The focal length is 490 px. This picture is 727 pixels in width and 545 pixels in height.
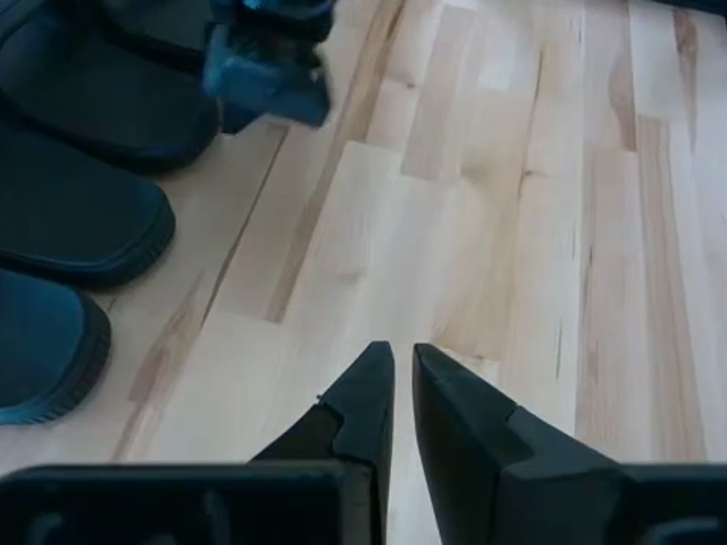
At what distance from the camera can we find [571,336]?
0.313m

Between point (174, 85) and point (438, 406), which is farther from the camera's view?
point (174, 85)

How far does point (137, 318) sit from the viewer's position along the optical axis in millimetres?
286

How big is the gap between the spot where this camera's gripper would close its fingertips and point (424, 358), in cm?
1.2

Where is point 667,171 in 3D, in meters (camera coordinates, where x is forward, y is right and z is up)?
(0.395, 0.244, 0.081)

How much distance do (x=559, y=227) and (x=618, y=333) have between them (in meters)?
0.084

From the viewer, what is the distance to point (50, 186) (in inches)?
11.43

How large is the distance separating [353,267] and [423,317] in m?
0.055

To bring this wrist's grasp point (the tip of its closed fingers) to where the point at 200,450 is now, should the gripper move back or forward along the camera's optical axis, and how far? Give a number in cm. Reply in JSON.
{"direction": "forward", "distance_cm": 14.7}

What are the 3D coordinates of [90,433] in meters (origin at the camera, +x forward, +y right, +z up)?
(0.255, -0.144, -0.085)

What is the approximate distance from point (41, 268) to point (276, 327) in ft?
0.437

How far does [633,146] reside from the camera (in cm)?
40.5

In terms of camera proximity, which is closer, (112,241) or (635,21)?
(112,241)

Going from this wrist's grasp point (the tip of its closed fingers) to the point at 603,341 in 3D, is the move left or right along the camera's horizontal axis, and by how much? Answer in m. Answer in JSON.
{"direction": "right", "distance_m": 0.144}

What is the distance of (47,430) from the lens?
253 mm

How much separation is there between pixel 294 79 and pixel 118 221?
0.474ft

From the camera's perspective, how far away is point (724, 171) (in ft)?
1.319

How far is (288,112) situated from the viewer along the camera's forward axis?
220 millimetres

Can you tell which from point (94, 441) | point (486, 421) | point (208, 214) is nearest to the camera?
point (486, 421)

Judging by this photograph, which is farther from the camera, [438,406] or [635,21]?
[635,21]

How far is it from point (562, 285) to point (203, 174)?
0.257 metres

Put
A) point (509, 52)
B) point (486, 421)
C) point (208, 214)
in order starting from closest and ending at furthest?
point (486, 421)
point (208, 214)
point (509, 52)

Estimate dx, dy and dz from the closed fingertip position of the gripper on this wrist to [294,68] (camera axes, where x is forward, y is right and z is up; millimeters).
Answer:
(105, -39, 109)

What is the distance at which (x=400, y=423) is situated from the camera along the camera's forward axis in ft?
0.905

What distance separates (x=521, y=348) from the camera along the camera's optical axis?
30.5 cm

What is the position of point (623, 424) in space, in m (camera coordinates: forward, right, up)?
(0.288, 0.153, -0.090)

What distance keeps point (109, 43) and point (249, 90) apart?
0.225m
